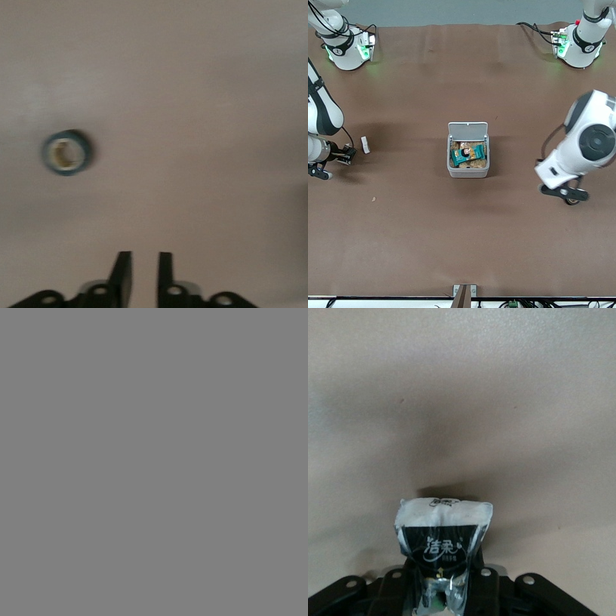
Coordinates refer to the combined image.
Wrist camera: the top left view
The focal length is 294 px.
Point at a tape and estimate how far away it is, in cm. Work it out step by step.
Position in the image: (66, 152)
Edge pixels: (43, 161), (91, 145)
Size in pixels = √((91 − 43)² + (161 − 145)²) = 51 px
True size ≈ 6.2 cm
Depth = focal length × true size ÷ size in pixels = 294 × 6.2 ÷ 51 = 35.7 cm
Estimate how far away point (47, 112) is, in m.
0.332
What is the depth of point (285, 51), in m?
0.296
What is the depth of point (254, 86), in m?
0.308
